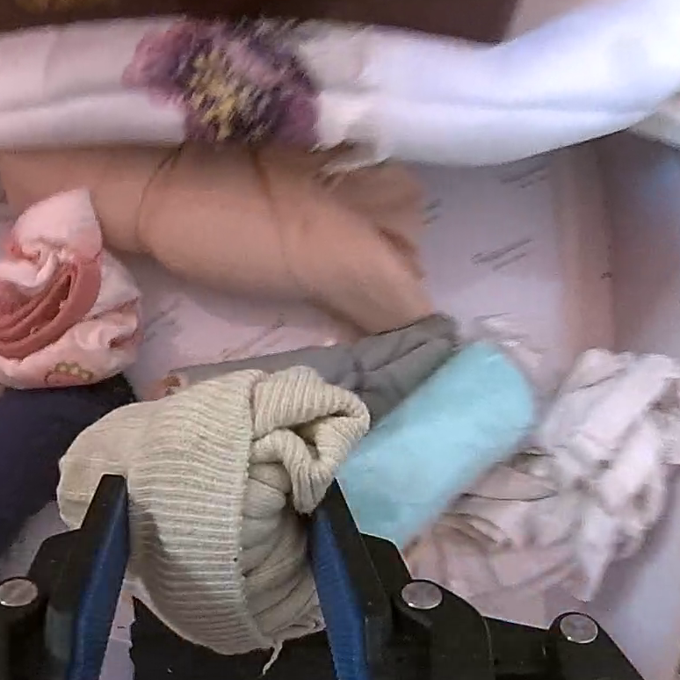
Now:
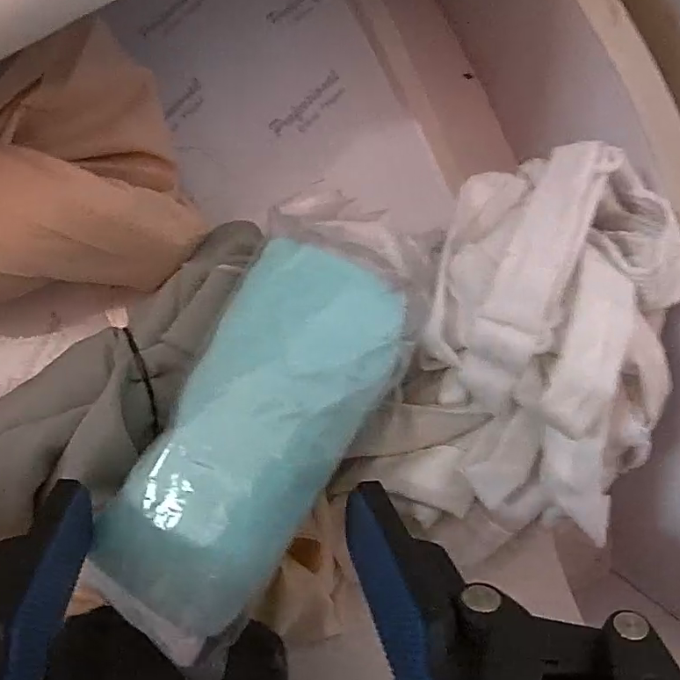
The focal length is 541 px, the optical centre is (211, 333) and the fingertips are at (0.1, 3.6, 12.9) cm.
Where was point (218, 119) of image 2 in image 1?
[444, 235]
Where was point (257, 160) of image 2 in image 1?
[459, 275]
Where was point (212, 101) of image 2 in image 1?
[444, 220]
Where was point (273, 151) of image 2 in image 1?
[470, 274]
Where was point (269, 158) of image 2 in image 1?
[466, 277]
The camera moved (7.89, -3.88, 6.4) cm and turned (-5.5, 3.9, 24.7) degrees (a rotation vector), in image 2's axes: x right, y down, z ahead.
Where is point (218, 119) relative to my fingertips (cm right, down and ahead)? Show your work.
In image 1: (444, 235)
Lens distortion: too large to triangulate
Depth by eye ≈ 27.2 cm
Right of the camera ≈ 0.4 cm
Down from the camera ≈ -11.4 cm
From the fingertips = (right, down, depth) − fingertips = (0.4, -11.4, 27.2) − (0.1, 3.6, 12.9) = (0.3, -15.0, 14.3) cm
Would closing now pinch that exact spot? no
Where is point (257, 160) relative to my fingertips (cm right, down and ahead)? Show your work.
In image 1: (459, 275)
Lens distortion: too large to triangulate
Depth by eye ≈ 26.9 cm
Right of the camera ≈ 2.4 cm
Down from the camera ≈ -9.0 cm
From the fingertips = (right, down, depth) − fingertips = (2.4, -9.0, 26.9) − (0.1, 3.6, 12.9) = (2.3, -12.6, 14.0) cm
Would closing now pinch that exact spot? no
